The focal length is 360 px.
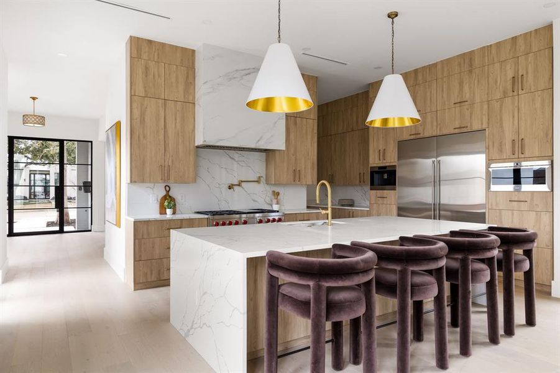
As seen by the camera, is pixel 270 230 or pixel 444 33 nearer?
pixel 270 230

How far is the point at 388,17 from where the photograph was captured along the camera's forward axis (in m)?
3.56

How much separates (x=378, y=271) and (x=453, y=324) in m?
1.12

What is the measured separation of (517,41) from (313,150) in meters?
2.81

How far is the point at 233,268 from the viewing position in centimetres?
196

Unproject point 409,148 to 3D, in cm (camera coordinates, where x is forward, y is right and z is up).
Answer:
(508, 184, 53)

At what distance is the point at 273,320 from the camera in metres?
1.86

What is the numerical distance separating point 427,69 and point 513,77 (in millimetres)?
1153

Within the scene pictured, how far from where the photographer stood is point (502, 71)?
4.06 m

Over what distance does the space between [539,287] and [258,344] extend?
3.24 meters

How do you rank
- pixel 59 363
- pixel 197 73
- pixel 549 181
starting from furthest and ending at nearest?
pixel 197 73, pixel 549 181, pixel 59 363

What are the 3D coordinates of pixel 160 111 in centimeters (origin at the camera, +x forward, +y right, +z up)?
(423, -140, 88)

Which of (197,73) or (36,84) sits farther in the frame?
(36,84)

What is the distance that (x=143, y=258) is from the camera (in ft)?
12.8

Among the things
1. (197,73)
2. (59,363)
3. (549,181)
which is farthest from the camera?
(197,73)

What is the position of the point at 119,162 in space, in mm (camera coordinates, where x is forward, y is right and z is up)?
(4574, -2041, 305)

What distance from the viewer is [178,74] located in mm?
4371

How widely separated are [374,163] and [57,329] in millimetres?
4546

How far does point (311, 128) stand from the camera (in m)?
5.49

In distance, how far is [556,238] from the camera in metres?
3.61

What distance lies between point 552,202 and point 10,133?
984 centimetres

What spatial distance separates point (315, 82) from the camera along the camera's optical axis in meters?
5.46

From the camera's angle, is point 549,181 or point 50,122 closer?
point 549,181
